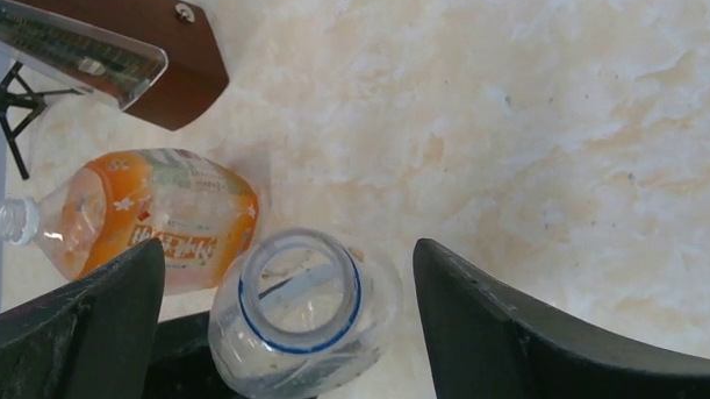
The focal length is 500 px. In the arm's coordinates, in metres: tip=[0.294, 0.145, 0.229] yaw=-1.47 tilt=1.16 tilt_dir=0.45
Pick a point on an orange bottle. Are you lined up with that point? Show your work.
Orange bottle: pixel (146, 193)
Spot straight below the gripper: (499, 257)
Gap right in the image ≈ -0.200 m
Gap up in the image ≈ 0.043 m
Image right, in the arm's axes = (cos(yaw), sin(yaw)) = (cos(-1.47), sin(-1.47)) = (0.101, -0.995)
Image up, in the arm's axes = (-sin(yaw), cos(yaw)) = (0.995, 0.101)
Move = gap right × image right + gap up × image up = -0.200 × (0.101, -0.995) + 0.043 × (0.995, 0.101) = (0.023, 0.203) m
Target = tip + move = (0.294, 0.145) + (0.023, 0.203) = (0.317, 0.348) m
Distance to move = √(0.023² + 0.203²) = 0.204 m
Lined up (within 0.02 m)? 0.204 ≥ 0.02, so no
